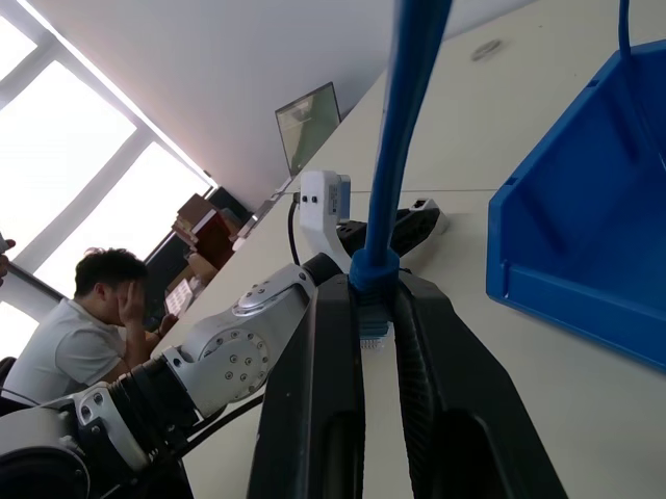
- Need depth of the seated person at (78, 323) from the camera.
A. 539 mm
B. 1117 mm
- B.
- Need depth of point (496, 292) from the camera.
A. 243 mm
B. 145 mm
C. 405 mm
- A.
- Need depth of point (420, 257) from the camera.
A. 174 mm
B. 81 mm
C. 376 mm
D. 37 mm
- C.
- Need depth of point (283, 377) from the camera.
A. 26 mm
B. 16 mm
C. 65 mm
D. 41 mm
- C.
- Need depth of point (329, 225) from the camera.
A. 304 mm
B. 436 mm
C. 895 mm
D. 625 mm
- A.
